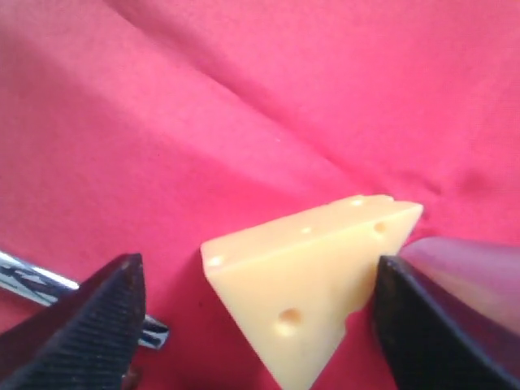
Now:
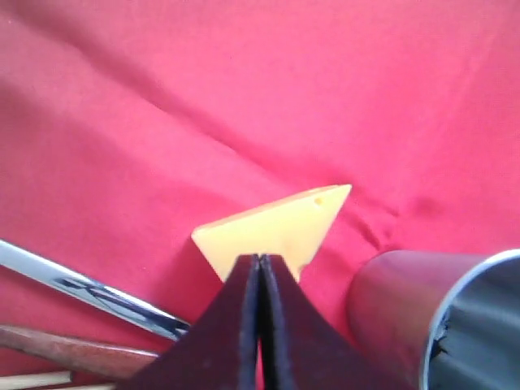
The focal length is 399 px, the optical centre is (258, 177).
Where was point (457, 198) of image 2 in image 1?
[511, 174]
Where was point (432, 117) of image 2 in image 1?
[495, 67]
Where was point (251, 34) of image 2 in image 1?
out of view
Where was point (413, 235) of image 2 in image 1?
[455, 218]
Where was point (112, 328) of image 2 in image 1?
hidden
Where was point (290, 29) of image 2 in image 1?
out of view
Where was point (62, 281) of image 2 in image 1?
out of view
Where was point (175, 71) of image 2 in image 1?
out of view
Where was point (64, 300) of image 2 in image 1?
out of view
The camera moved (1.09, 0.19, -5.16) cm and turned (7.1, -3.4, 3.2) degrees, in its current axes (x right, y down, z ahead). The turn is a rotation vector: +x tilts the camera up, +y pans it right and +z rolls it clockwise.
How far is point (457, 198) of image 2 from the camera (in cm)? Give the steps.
Same point in image 1: (511, 174)
Lens distortion: small
With the camera's turn undone = (511, 174) rotated by (-7.1, 3.4, -3.2) degrees = (548, 209)
Disparity in x = 548 - 457 = 91 px
Pixels from centre = 548 - 258 = 290 px
Depth = (focal length * move right - pixels from centre * move ahead) / disparity = (399 * 1.09 - 290 * (-5.16)) / 91 = (434.91 - (-1496.4)) / 91 = 1931.31 / 91 = 21.2 cm
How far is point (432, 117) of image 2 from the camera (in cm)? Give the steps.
Same point in image 1: (495, 67)
Lens distortion: small
With the camera's turn undone = (495, 67) rotated by (-7.1, 3.4, -3.2) degrees = (516, 102)
Disparity in x = 516 - 432 = 84 px
Pixels from centre = 516 - 258 = 258 px
Depth = (focal length * move right - pixels from centre * move ahead) / disparity = (399 * 1.09 - 258 * (-5.16)) / 84 = (434.91 - (-1331.28)) / 84 = 1766.19 / 84 = 21.0 cm
